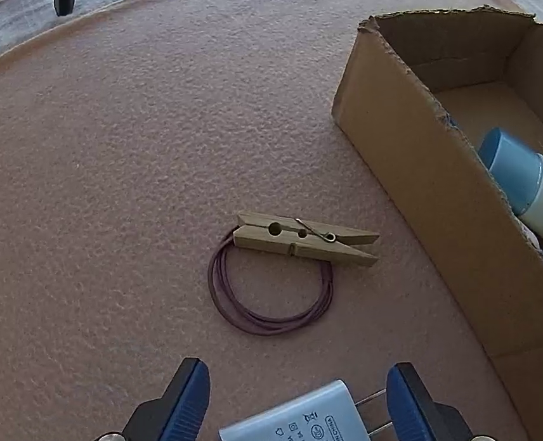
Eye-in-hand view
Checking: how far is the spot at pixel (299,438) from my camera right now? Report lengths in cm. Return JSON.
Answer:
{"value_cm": 11.2}
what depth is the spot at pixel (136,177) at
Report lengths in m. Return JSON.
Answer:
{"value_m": 0.177}
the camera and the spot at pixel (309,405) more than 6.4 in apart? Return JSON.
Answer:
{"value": false}
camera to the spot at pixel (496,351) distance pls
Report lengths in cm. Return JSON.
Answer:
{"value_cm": 14.5}
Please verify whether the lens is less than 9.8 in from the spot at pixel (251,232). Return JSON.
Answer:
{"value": true}
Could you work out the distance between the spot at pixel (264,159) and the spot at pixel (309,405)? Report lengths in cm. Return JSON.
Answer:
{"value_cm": 11.6}
